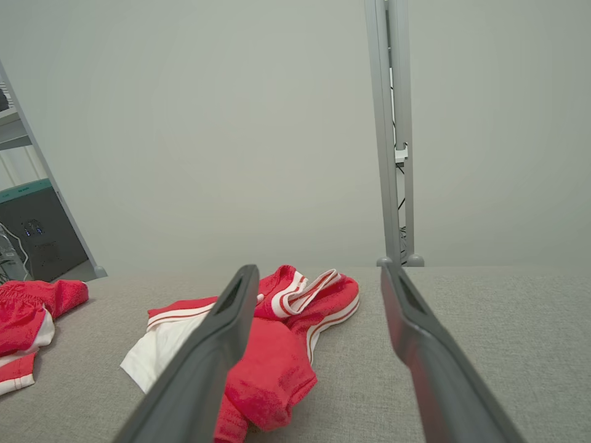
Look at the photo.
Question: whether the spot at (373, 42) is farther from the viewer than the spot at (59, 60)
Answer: no

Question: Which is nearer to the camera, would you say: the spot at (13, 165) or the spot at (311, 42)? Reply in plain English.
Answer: The spot at (311, 42) is nearer.

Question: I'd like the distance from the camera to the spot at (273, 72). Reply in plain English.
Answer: 0.632 m or so.

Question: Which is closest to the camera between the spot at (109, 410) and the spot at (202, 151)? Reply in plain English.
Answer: The spot at (109, 410) is nearer.

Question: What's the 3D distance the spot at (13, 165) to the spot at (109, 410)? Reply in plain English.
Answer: Looks like 2.387 m.

